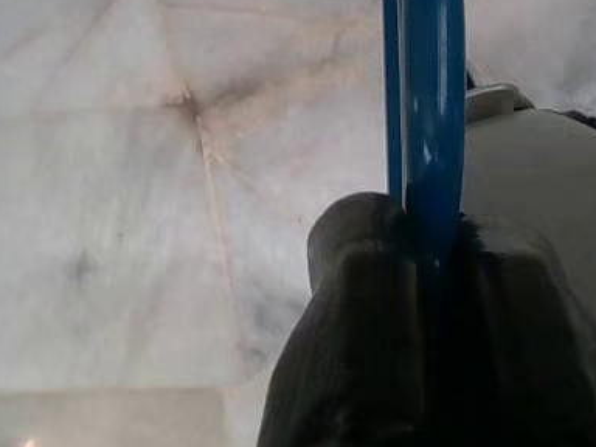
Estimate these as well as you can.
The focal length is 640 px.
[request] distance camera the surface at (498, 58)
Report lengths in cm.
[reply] Approximately 56.6 centimeters.
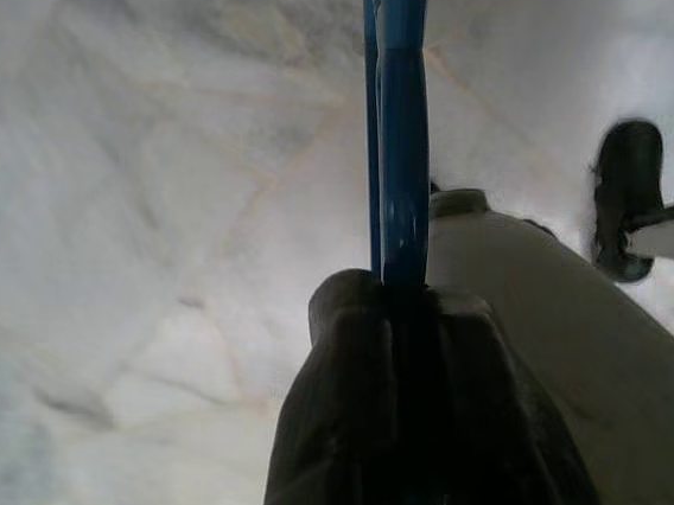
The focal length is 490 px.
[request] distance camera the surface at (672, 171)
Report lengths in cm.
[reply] Approximately 52.7 centimeters.
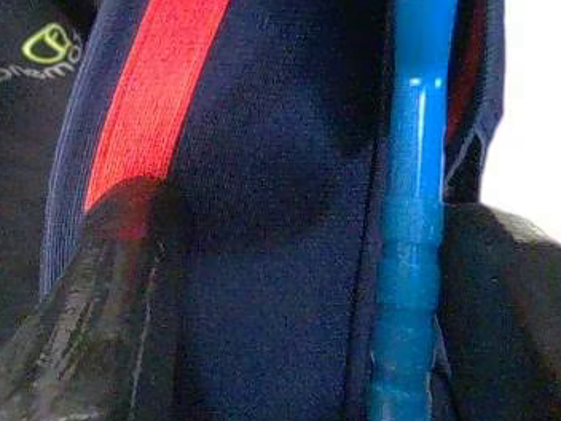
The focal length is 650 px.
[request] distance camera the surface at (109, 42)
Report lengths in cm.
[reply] Approximately 9.8 centimeters.
